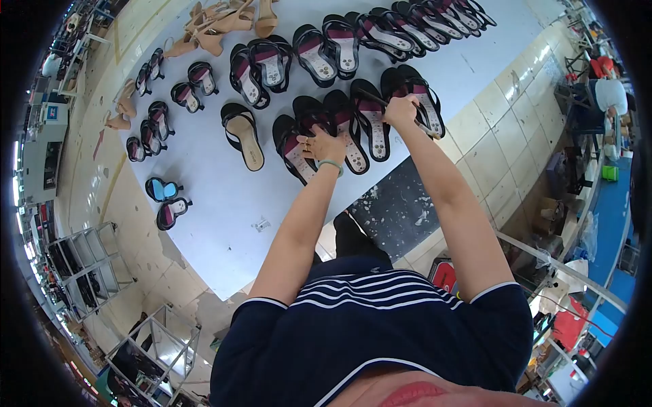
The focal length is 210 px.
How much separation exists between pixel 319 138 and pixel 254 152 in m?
0.181

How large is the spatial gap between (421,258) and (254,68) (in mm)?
1508

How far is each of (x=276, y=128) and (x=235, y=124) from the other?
145 mm

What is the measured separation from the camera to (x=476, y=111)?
1.194 meters

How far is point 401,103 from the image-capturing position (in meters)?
0.458

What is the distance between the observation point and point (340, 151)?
0.479 meters

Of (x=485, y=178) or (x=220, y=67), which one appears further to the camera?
(x=485, y=178)

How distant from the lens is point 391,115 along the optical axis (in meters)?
0.447

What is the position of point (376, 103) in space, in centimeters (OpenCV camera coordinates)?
(13.7, -26.3, 56.7)

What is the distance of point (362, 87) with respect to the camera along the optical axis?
56.2cm

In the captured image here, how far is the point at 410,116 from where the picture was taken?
0.432 metres

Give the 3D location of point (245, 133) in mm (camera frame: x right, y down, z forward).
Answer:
(-245, -174, 556)

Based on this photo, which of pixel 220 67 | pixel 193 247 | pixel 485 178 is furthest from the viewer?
pixel 485 178

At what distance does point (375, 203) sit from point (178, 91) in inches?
32.16

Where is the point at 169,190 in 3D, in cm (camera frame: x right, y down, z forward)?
(-55.9, -0.9, 56.7)

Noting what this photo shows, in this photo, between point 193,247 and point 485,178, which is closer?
point 193,247

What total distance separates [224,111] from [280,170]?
10.68 inches

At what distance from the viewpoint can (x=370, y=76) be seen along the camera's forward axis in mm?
557

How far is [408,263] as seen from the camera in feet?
4.563

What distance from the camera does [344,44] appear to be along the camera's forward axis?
0.472 meters

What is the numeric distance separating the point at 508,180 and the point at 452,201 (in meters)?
1.593

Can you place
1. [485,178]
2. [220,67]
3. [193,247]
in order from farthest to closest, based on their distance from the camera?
[485,178], [193,247], [220,67]
